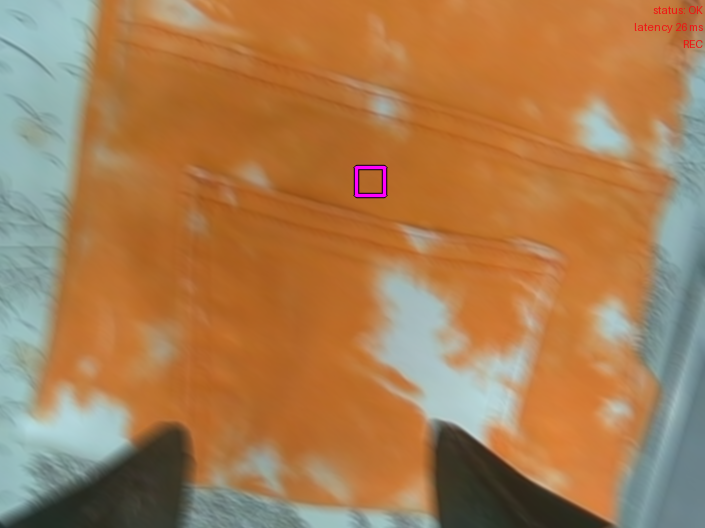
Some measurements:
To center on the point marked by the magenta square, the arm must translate right.
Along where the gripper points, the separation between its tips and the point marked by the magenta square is 135 mm.
